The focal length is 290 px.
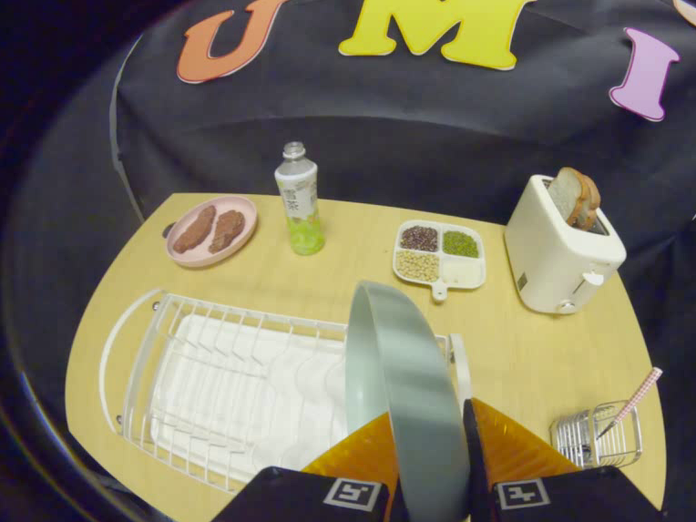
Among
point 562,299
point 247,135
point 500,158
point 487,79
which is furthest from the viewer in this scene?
point 247,135

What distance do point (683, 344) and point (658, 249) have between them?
1.247ft

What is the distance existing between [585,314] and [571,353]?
10.2 cm

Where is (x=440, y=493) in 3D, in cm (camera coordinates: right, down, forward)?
(2.0, 8.1, 5.9)

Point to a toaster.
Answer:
[559,254]

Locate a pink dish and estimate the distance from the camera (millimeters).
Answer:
(210,230), 607 millimeters

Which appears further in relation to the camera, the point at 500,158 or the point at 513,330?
the point at 500,158

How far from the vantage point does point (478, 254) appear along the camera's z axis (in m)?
0.503

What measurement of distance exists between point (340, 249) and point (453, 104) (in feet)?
1.340

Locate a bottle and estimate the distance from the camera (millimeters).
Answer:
(300, 200), 457 millimeters

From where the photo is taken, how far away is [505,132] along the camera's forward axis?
507 mm

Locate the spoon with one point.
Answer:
(632,402)

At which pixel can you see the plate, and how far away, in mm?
(404,392), 88 mm

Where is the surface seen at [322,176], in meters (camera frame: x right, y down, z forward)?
(-0.074, -0.238, 0.705)

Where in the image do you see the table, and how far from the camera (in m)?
(527,354), 0.356 m

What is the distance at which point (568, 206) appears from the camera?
1.149ft

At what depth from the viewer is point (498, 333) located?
1.280 ft

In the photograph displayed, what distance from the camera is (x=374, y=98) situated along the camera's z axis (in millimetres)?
533

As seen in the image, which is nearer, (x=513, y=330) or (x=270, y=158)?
(x=513, y=330)

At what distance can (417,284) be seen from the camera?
1.564ft

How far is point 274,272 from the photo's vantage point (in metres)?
0.513

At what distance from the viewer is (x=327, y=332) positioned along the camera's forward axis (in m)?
0.405

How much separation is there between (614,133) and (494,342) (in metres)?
0.610
